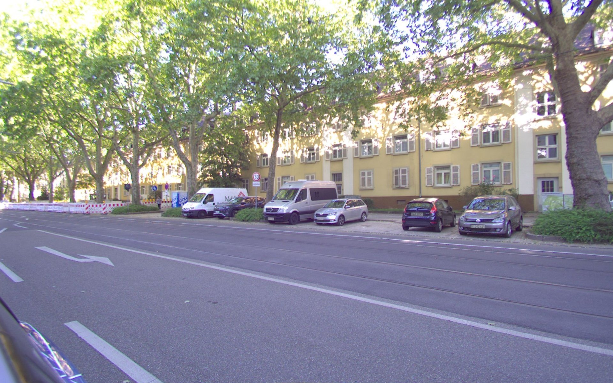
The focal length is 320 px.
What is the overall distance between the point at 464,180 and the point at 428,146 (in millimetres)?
3886

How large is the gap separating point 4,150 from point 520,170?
72.2 meters

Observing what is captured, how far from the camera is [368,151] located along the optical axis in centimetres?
3055

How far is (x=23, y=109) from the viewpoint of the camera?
2935cm

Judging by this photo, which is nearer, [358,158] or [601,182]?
[601,182]

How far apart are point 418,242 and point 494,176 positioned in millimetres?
16253

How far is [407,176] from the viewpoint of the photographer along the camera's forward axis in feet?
90.9

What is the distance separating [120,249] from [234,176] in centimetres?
3066

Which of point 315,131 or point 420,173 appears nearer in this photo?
point 420,173

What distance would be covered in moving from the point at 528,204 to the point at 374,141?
13.0 m

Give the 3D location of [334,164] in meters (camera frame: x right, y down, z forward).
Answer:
(3.35, -2.58, 32.38)

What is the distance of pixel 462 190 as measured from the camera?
2501cm

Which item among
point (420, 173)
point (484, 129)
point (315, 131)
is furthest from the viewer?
point (315, 131)

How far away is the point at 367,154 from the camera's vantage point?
1202 inches

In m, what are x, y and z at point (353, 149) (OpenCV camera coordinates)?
(5.08, -3.86, 31.04)

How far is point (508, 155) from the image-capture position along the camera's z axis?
23.1m

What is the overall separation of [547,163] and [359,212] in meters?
13.7

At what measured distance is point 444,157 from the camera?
25861mm

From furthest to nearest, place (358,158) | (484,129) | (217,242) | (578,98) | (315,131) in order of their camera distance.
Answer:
(315,131) > (358,158) > (484,129) > (578,98) > (217,242)

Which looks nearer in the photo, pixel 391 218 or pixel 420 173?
pixel 391 218

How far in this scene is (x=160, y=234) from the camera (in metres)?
13.5

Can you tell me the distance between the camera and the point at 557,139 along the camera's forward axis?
23.2m

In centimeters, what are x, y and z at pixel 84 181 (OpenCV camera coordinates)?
(-4540, -173, 6652)
